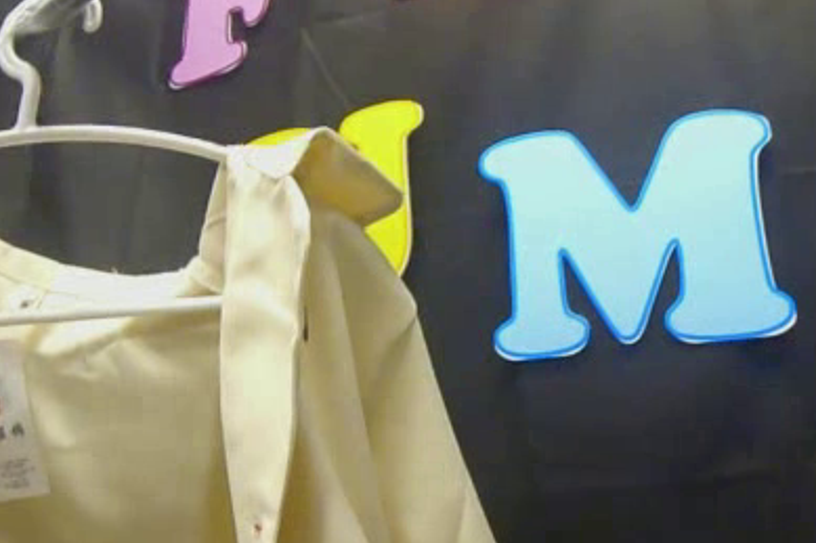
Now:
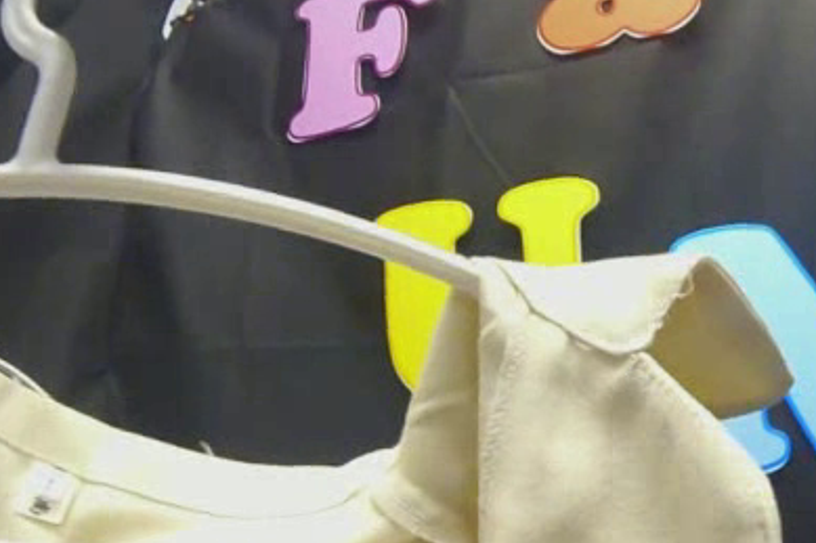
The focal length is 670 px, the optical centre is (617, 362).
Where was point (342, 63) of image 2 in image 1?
[216, 17]
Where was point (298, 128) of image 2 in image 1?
[178, 76]
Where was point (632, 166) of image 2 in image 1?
[456, 88]
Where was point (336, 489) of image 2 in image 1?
[155, 290]
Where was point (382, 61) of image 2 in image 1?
[249, 12]
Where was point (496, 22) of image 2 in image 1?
out of view
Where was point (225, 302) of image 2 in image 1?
[127, 233]
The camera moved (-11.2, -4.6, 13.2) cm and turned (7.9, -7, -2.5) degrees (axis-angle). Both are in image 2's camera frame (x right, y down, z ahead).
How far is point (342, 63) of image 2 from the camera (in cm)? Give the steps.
Match in image 1: (216, 17)
Lens distortion: too large to triangulate
Depth by eye: about 86.5 cm
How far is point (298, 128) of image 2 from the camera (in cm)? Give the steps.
Match in image 1: (178, 76)
Lens distortion: too large to triangulate
Depth by eye: about 86.3 cm
